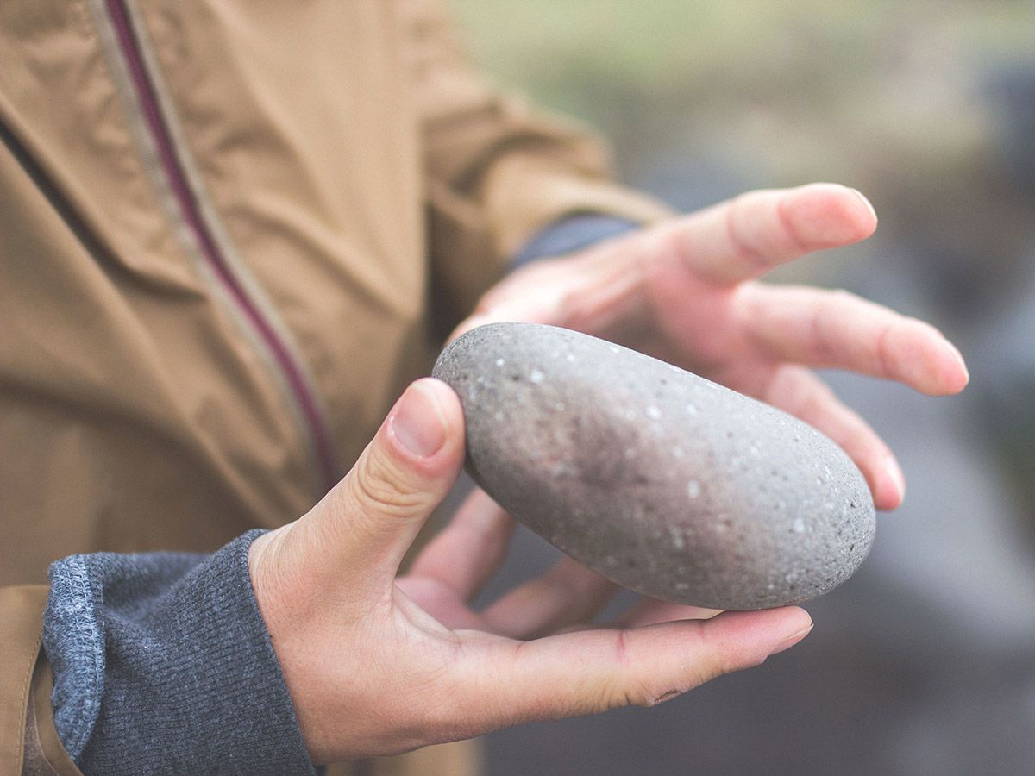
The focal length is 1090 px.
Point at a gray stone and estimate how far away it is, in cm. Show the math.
Position in the image: (656, 469)
Edge pixels: (433, 372), (861, 562)
Apparent span = √((861 - 433)² + (562 - 372)²) = 468 px
Real span ≈ 10.8 cm
Distance from the camera = focal length · real span / apparent span = 1090 · 10.8 / 468 = 25.2 cm
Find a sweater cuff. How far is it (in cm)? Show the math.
Position in the image: (573, 236)
Edge pixels: (514, 254), (641, 223)
Apparent span = √((641 - 514)² + (254 - 223)²) = 131 px
Real span ≈ 5.0 cm
Distance from the camera = focal length · real span / apparent span = 1090 · 5.0 / 131 = 41.6 cm
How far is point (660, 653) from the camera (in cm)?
26.0
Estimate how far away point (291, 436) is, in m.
0.339
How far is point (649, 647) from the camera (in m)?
0.261
